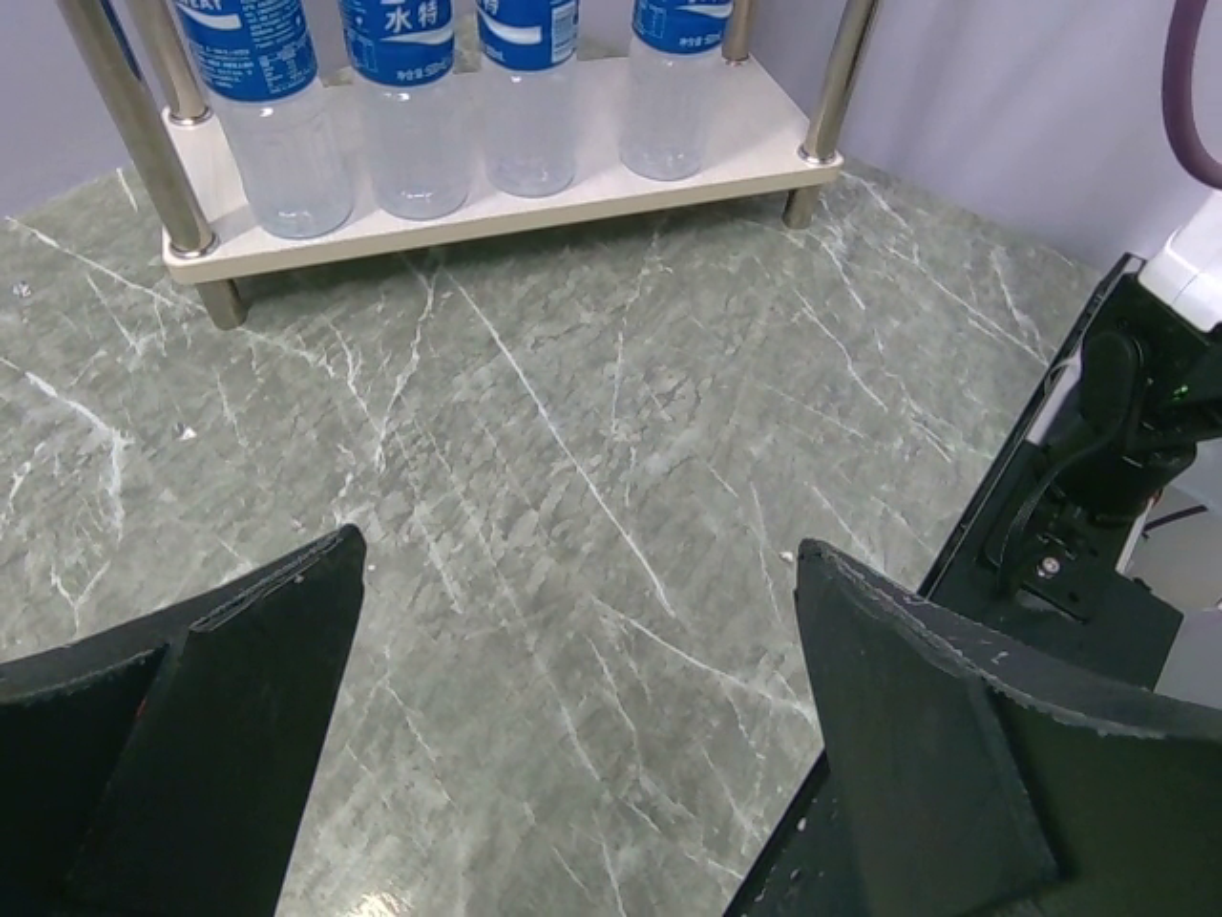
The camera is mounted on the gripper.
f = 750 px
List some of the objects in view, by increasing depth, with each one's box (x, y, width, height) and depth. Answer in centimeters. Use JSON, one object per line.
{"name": "clear plastic bottle", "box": [176, 0, 177, 239], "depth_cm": 39.8}
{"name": "clear plastic bottle", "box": [340, 0, 130, 220], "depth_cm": 45.5}
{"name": "clear plastic bottle", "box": [621, 0, 110, 181], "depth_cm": 49.8}
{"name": "clear plastic bottle", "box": [479, 0, 100, 197], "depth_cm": 49.8}
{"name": "white shelf rack", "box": [57, 0, 823, 329], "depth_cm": 60.0}

